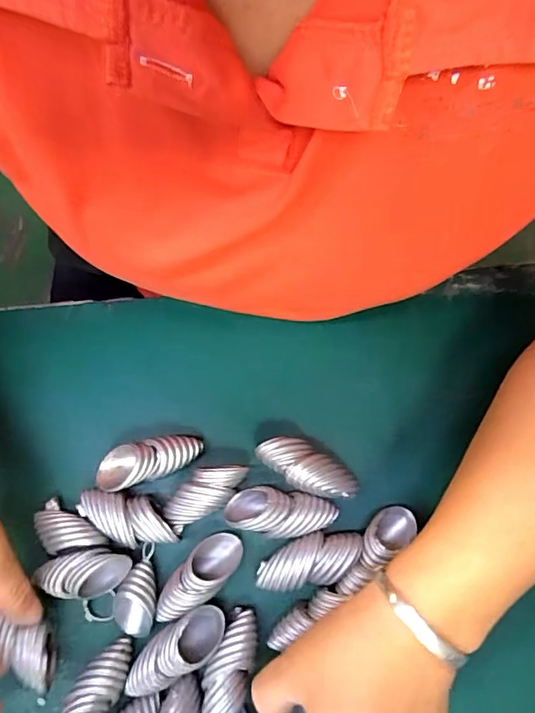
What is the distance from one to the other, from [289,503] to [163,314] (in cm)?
15.7

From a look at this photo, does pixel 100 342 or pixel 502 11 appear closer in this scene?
pixel 502 11

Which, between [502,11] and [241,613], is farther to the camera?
[241,613]

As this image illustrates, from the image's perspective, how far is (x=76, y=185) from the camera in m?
0.226

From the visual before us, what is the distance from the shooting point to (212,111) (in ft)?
0.552

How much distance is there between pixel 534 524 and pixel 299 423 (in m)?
0.145

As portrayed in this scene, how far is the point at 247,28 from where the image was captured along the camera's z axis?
0.167m

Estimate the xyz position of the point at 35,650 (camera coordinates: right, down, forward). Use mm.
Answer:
(-130, 164, 264)

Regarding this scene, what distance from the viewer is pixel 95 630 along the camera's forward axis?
0.967ft

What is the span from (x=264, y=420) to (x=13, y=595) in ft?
0.561

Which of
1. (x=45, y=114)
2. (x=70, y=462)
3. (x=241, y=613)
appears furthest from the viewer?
(x=70, y=462)

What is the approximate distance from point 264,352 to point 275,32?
196 millimetres

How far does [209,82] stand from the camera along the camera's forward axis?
0.537 ft

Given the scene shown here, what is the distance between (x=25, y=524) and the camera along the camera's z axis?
299 mm

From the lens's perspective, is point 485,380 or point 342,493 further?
point 485,380

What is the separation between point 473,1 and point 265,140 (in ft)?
0.297

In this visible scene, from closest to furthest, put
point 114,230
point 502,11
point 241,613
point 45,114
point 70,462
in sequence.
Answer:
point 502,11 → point 45,114 → point 114,230 → point 241,613 → point 70,462

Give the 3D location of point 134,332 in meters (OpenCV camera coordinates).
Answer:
(-0.094, -0.017, 0.336)

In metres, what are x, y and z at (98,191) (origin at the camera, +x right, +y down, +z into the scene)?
(-0.082, -0.080, 0.229)

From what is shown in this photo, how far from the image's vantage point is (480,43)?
0.469 ft

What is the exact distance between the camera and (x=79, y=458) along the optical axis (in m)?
0.316

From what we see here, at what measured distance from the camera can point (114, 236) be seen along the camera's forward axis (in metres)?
0.252

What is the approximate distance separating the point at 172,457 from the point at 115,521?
4.9 cm
